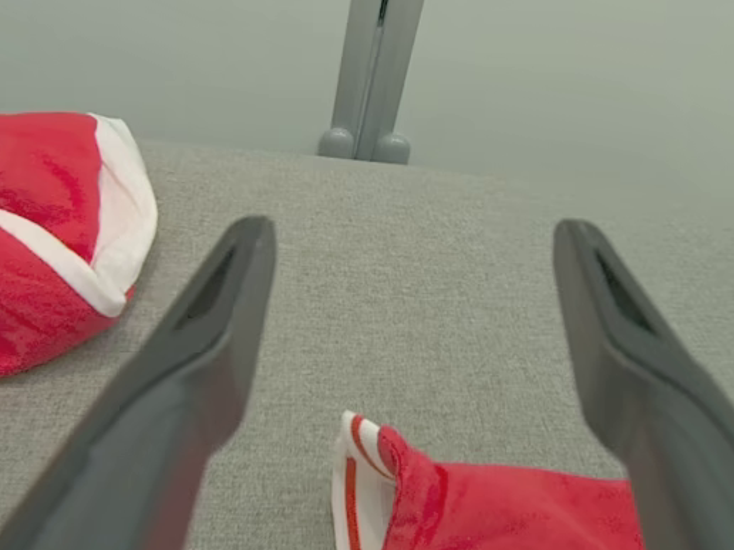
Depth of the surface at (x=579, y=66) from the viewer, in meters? Estimated at 0.777 meters.
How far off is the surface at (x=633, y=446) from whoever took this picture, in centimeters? The camera is 7.8 centimeters from the surface at (x=633, y=446).
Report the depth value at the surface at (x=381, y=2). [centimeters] Roughly 71.0 centimeters.
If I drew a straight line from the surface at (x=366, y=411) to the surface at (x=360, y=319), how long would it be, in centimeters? I'd say 5.5 centimeters.
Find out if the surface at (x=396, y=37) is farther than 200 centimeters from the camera no
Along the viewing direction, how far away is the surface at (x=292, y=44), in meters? 0.722 meters from the camera.
